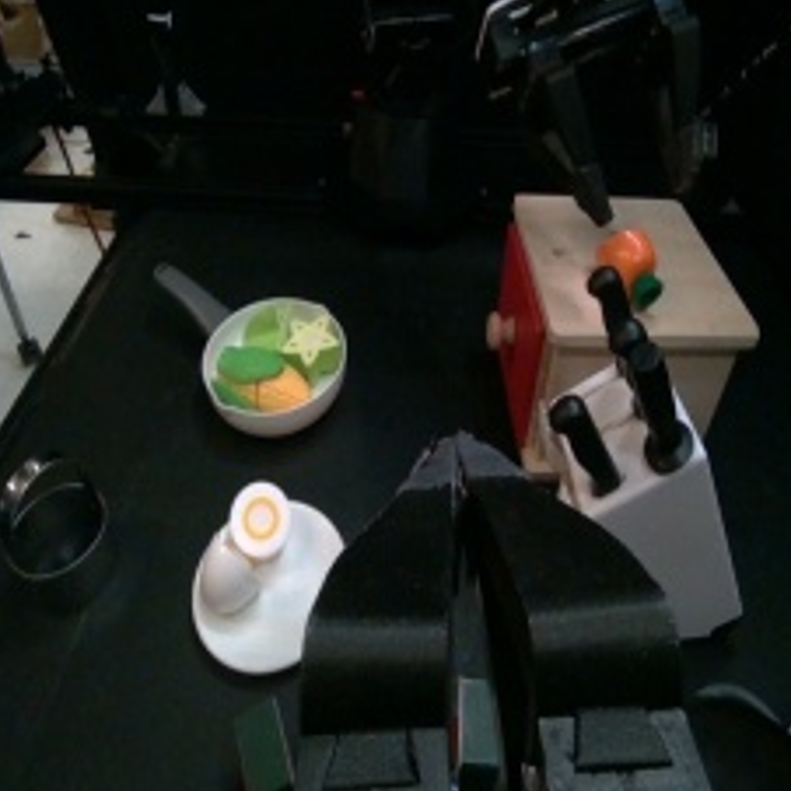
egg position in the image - (257, 554)
